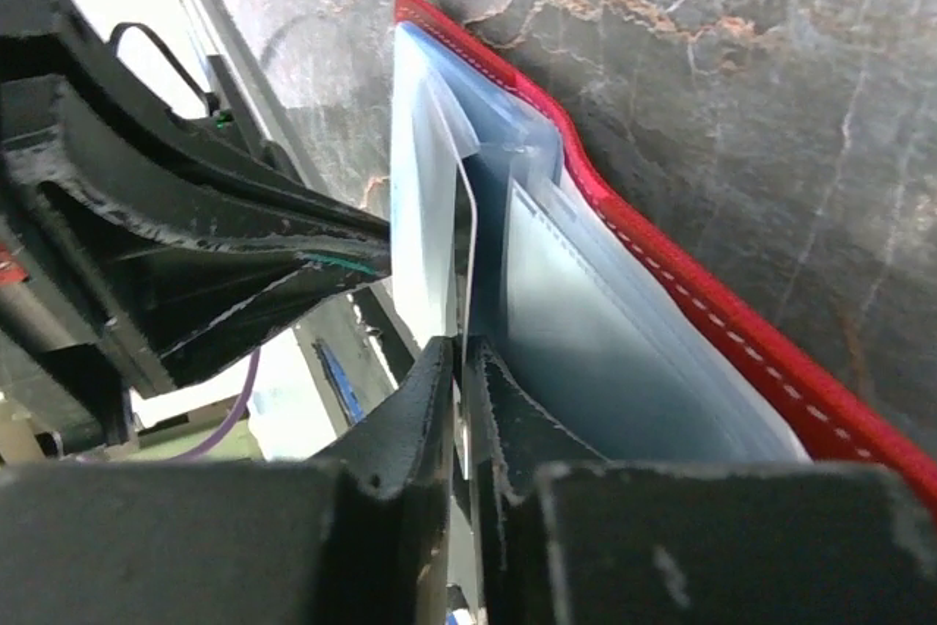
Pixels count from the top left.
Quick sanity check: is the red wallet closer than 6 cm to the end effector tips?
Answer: No.
